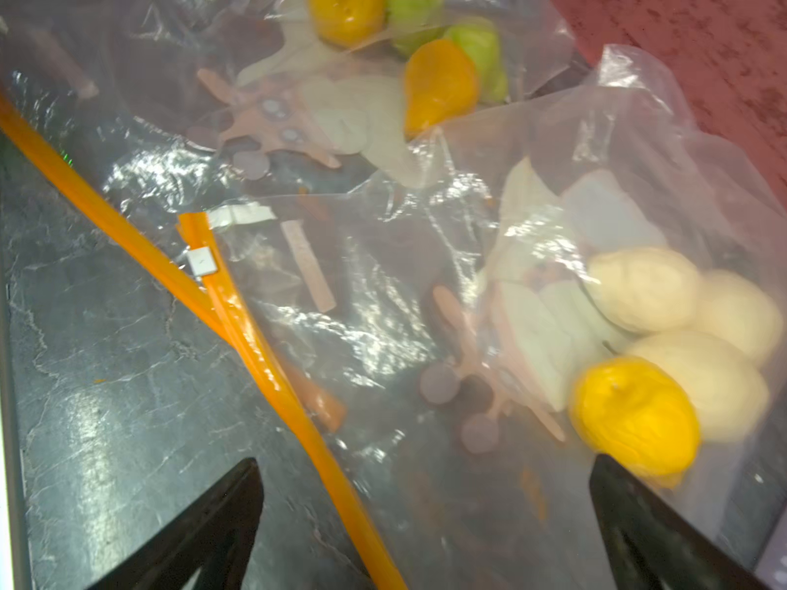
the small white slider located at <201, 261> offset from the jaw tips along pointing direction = 9.6 cm.
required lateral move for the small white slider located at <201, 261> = Left.
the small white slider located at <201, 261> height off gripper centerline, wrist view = Up 2.4 cm.
